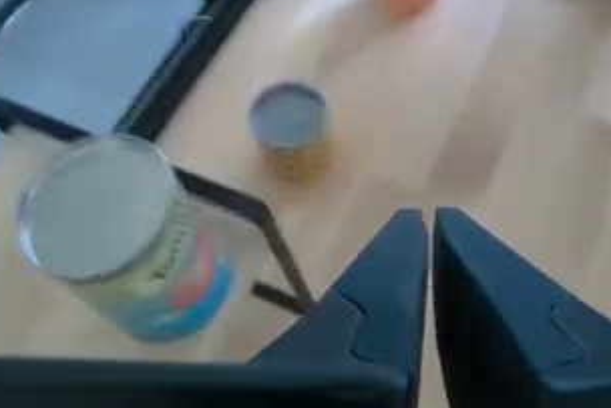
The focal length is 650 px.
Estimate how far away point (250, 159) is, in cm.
57.1
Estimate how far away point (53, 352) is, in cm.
33.9
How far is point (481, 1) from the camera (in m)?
0.65
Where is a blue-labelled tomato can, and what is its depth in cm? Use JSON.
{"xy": [119, 238], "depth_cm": 26.8}
